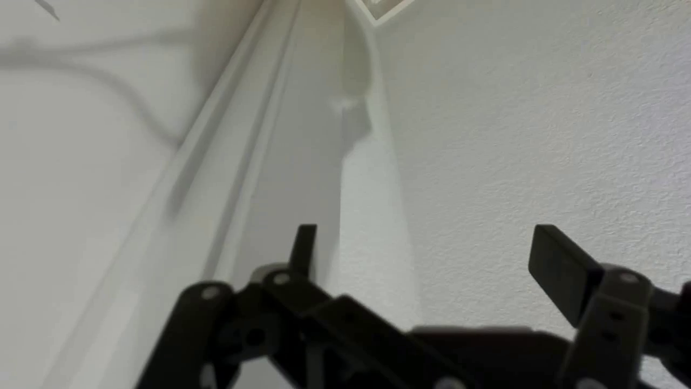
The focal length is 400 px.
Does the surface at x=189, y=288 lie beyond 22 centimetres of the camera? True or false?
False
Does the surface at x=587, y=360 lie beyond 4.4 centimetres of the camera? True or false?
True
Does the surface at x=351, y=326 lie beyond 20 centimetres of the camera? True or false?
False
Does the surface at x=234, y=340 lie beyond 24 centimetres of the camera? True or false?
False
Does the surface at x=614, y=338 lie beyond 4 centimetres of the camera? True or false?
True
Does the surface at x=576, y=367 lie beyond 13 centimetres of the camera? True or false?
False
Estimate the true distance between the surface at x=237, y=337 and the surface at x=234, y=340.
About 0.1 centimetres
